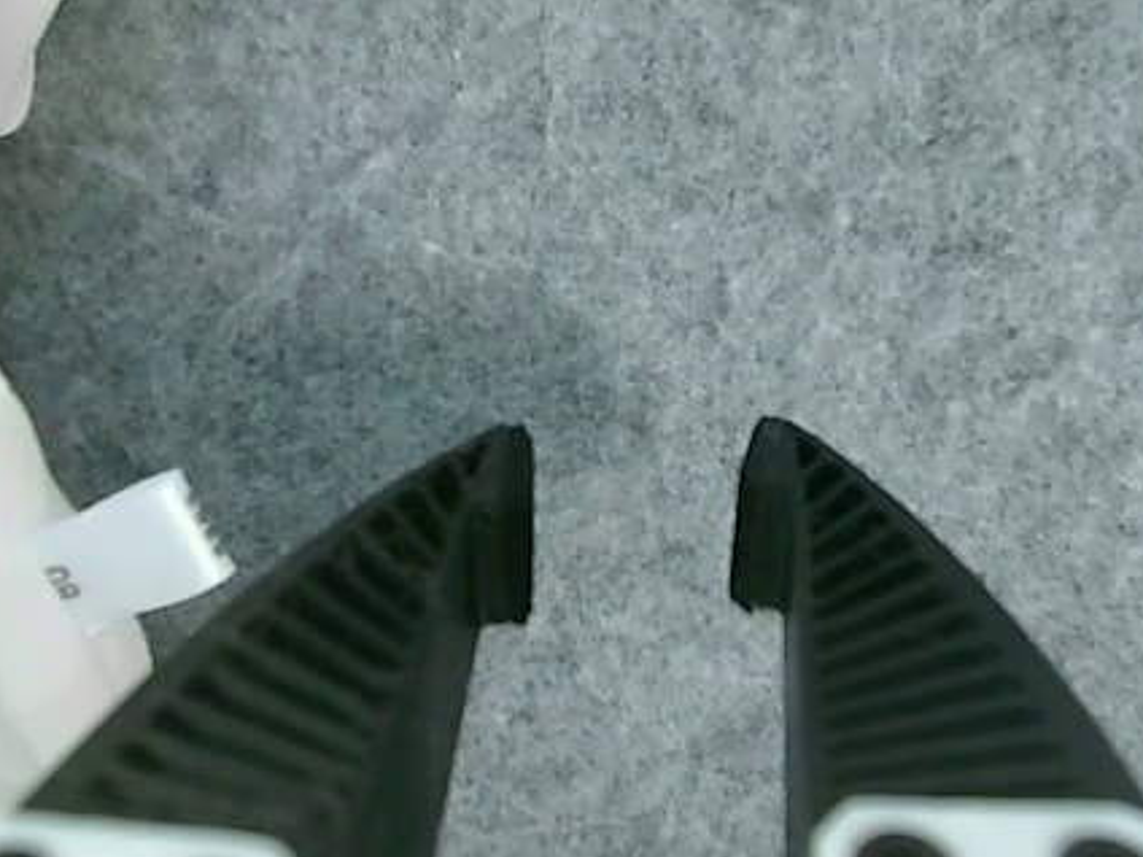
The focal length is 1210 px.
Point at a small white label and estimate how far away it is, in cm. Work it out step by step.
Pixel: (122, 553)
Edges: (58, 590), (200, 523)
Span in the image = sqrt((200 - 58)**2 + (590 - 523)**2) = 157 px
Actual span ~ 1.7 cm
Distance from the camera = focal length * actual span / span in the image = 1210 * 1.7 / 157 = 13.1 cm
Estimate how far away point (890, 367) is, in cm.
15.5
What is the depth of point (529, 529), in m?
0.121
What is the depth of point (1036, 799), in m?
0.081
